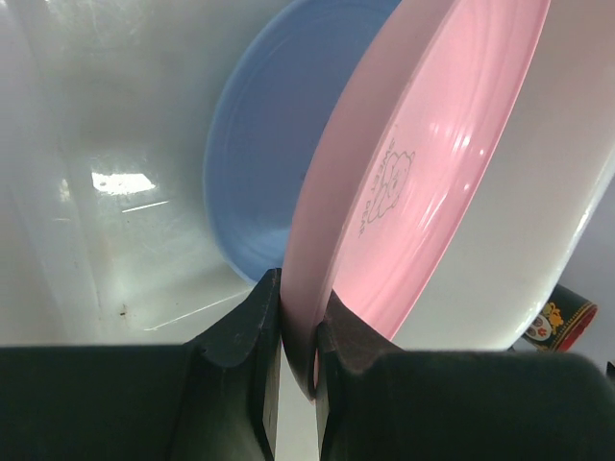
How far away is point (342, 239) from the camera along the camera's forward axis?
3.55 inches

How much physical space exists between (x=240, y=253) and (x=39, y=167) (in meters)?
0.115

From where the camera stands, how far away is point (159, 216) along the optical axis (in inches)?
8.24

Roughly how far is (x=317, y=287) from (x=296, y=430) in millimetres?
268

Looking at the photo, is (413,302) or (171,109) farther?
(413,302)

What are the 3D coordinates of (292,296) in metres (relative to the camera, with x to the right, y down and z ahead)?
(-0.002, 0.018, 0.108)

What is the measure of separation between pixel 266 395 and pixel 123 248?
161 mm

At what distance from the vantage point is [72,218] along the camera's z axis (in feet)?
0.608

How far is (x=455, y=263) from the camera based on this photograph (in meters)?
0.299

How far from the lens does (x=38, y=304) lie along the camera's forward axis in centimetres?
19.7

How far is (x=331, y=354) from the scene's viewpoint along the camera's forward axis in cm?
6.9

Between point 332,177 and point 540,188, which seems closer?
point 332,177

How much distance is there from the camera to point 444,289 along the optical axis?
0.300 meters

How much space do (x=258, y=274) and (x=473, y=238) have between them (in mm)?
165

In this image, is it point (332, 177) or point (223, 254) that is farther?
point (223, 254)

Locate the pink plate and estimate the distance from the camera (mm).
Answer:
(432, 192), 228 mm

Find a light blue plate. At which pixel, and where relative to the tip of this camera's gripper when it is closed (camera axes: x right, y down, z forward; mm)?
(255, 163), offset (-25, -60, 75)

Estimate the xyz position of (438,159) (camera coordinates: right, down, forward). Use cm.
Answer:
(8.0, -4.3, 21.7)

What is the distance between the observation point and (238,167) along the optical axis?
21.9 centimetres
